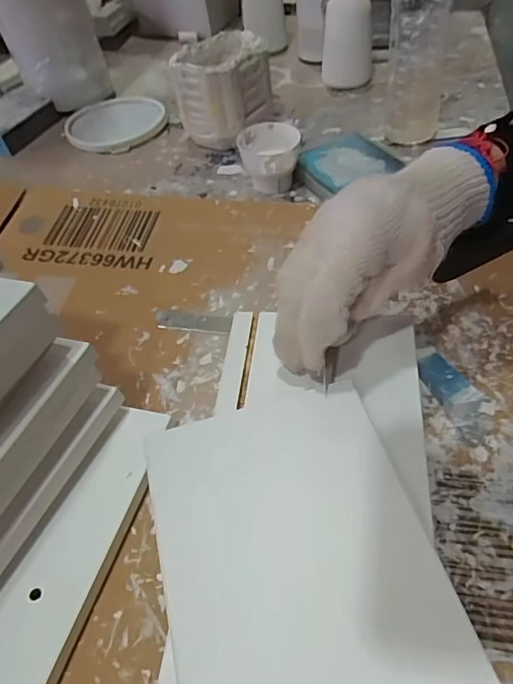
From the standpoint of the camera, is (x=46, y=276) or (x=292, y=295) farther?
(x=46, y=276)

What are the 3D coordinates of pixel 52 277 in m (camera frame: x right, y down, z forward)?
(-0.179, -0.053, 0.441)

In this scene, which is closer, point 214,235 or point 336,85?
point 214,235

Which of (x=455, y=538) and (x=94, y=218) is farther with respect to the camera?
(x=94, y=218)

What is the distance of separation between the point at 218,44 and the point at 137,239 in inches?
11.31

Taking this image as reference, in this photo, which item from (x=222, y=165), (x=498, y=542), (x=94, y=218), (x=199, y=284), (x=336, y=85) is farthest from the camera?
(x=336, y=85)

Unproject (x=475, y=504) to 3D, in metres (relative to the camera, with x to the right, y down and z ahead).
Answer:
(0.132, 0.099, 0.265)

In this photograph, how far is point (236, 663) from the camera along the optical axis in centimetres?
17.3

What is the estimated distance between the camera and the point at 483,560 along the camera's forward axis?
0.795ft

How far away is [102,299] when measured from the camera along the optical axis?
0.42 m

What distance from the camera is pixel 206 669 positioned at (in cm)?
17.3

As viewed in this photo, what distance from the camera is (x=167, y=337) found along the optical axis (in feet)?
1.26

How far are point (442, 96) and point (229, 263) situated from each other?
40.4cm

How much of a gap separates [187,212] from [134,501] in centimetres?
29.9

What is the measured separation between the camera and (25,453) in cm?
27.1

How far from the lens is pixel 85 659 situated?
0.23 meters

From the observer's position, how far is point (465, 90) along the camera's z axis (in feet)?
2.09

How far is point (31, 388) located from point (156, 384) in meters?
0.10

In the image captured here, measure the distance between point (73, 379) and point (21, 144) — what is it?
464 millimetres

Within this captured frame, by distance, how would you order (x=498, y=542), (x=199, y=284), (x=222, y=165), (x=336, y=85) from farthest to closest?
(x=336, y=85) → (x=222, y=165) → (x=199, y=284) → (x=498, y=542)

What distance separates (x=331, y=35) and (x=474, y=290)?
0.42 metres

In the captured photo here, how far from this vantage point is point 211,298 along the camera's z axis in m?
0.41

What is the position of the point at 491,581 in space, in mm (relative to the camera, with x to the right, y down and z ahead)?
(129, 132, 235)
